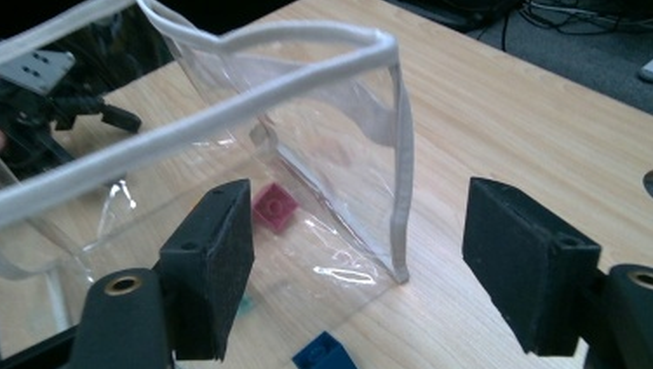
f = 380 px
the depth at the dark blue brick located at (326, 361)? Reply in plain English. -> Maybe 24.7 centimeters.
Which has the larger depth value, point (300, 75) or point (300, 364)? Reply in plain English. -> It's point (300, 364).
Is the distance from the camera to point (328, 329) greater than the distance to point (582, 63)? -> No
